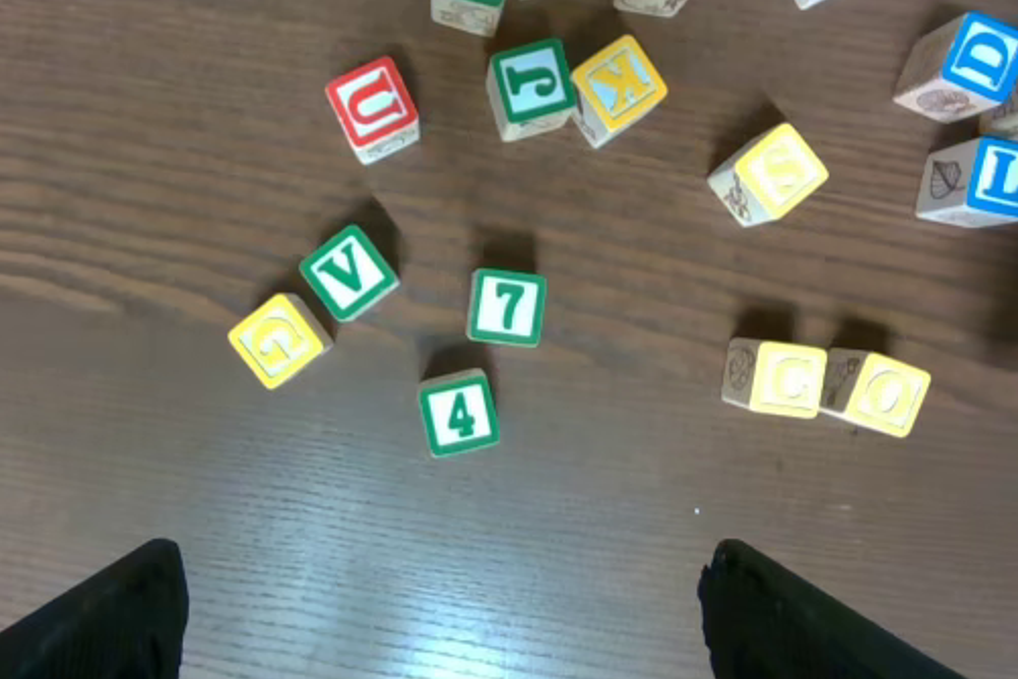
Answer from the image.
Input: What would you say the width of the green cube near (509, 293) is? Measure in m.
Output: ~0.031 m
Input: Taking depth into account, what's the distance between the green cube near (509, 293) and the yellow cube near (279, 340)? Measure in m.
Output: ~0.098 m
Input: Looking at the picture, what's the actual width of the yellow cube near (279, 340)? Measure in m.
Output: ~0.035 m
Input: I want to know how far the green cube near (509, 293) is from the camera. Measure in m.
Output: ~0.276 m
Input: What's the z-distance of the blue-edged cube near (984, 177) from the camera? Measure in m.
Output: ~0.274 m
Input: Compute the depth of the yellow cube near (279, 340) in camera coordinates. Measure in m.
Output: ~0.277 m
